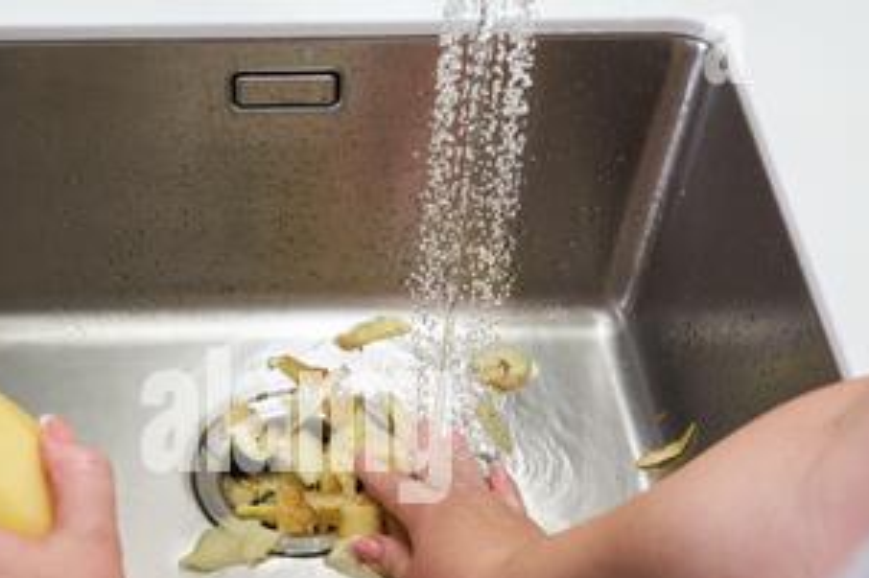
1. The spot at (706, 214) is how far from the camera? Tell me briefly.
Maybe 38.1 inches.
2. How far back from the lens is the potato peel near (231, 547)? Tell me briefly.
The potato peel near (231, 547) sits about 38.0 inches away.
3. How far do you reckon the potato peel near (231, 547) is from the sink basin near (257, 268)? Tell me briefly.
About 6.8 inches, straight-line.
4. Camera distance of the sink basin? Tell me briefly.
Depth: 41.5 inches.
5. Estimate the camera's range to the drain opening. Tell me briefly.
39.4 inches or so.
6. Give me the range from the camera to the spot at (553, 452). Tell me briefly.
The spot at (553, 452) sits about 39.9 inches away.
